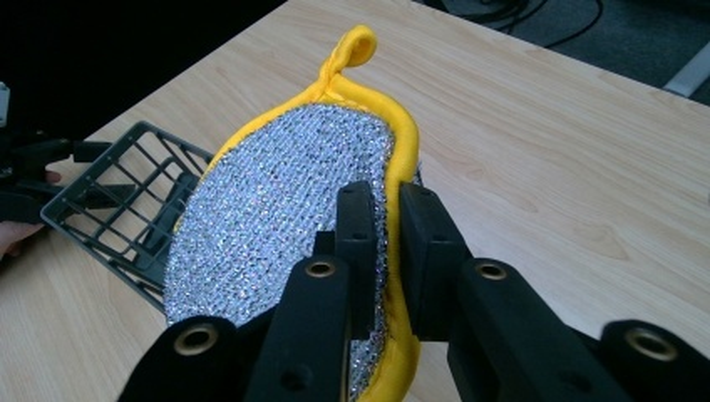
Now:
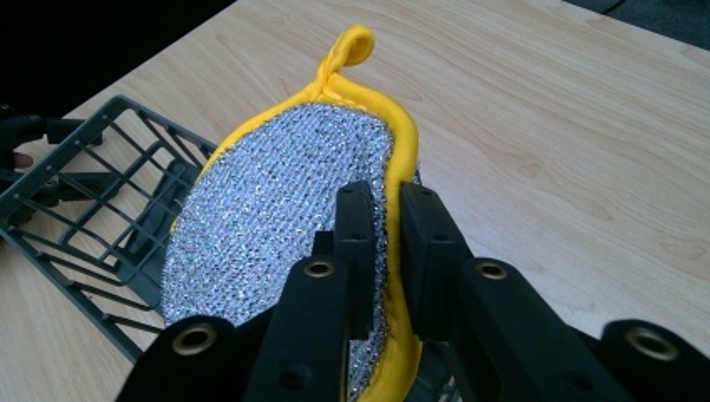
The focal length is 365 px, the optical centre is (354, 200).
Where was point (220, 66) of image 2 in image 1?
[219, 94]
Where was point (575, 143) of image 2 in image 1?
[511, 151]
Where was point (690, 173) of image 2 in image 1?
[599, 173]
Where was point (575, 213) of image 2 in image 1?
[508, 207]
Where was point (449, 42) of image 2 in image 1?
[413, 70]
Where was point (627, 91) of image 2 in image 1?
[554, 108]
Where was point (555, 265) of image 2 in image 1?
[491, 249]
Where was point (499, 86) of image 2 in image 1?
[453, 106]
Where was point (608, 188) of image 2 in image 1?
[536, 187]
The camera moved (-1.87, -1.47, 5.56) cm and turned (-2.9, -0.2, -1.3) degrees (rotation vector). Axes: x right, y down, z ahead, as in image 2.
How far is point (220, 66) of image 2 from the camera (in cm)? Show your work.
In image 1: (219, 94)
Lens distortion: small
With the camera's turn undone = (219, 94) rotated by (2.9, 0.2, 1.3) degrees = (221, 71)
Parallax in y = 71 - 66 = 5 px, too small to triangulate
Estimated depth: about 37.4 cm
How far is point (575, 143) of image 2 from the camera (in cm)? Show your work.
In image 1: (511, 151)
Lens distortion: small
With the camera's turn undone = (511, 151) rotated by (2.9, 0.2, 1.3) degrees = (515, 136)
Parallax in x = 515 - 575 = -60 px
Pixels from centre = 515 - 354 = 161 px
Depth = (focal length * move right - pixels from centre * move ahead) / parallax = (365 * (-1.87) - 161 * 5.56) / (-60) = (-682.55 - 895.16) / (-60) = -1577.71 / (-60) = 26.3 cm
